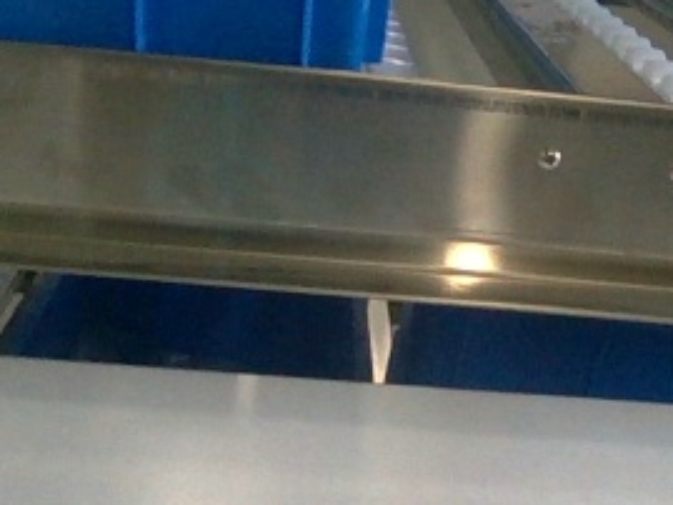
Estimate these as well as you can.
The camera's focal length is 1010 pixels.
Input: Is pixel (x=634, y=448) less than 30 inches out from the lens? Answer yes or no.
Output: yes
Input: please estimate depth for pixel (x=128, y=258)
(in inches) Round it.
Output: approx. 17 inches
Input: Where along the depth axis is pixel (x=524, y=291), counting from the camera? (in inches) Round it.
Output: approx. 18 inches
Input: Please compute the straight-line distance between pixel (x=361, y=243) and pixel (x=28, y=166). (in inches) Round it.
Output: approx. 6 inches
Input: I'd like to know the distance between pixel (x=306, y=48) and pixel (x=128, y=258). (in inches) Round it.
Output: approx. 5 inches
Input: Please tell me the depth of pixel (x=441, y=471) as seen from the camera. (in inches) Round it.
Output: approx. 19 inches
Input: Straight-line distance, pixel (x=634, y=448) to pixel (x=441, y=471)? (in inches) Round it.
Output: approx. 4 inches
